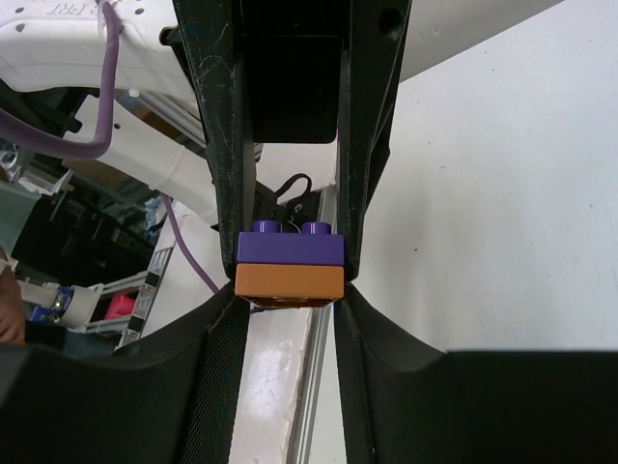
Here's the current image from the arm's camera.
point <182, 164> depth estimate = 44.8 cm
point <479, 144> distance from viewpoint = 46.0 cm
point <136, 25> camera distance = 25.7 cm
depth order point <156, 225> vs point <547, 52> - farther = point <156, 225>
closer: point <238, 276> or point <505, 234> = point <238, 276>
